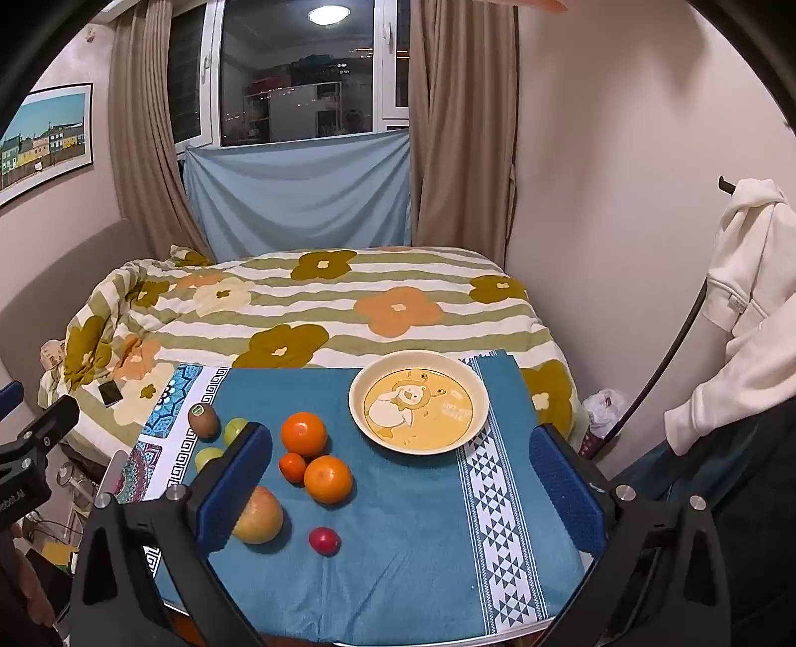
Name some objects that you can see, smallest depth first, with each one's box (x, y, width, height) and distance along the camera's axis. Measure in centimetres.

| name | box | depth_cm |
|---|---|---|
| red apple | [233, 486, 51, 58] | 25.3 |
| small red tomato | [309, 527, 32, 29] | 26.8 |
| light blue cloth | [209, 352, 375, 294] | 28.8 |
| green lime | [195, 447, 29, 25] | 31.1 |
| orange fruit | [304, 456, 49, 48] | 31.1 |
| orange fruit | [279, 452, 27, 32] | 33.5 |
| green lime | [223, 418, 25, 29] | 35.2 |
| orange fruit | [281, 413, 46, 44] | 36.0 |
| yellow round tray | [349, 350, 140, 105] | 45.8 |
| striped floral blanket | [39, 247, 544, 215] | 100.9 |
| light blue cloth | [184, 130, 226, 132] | 149.6 |

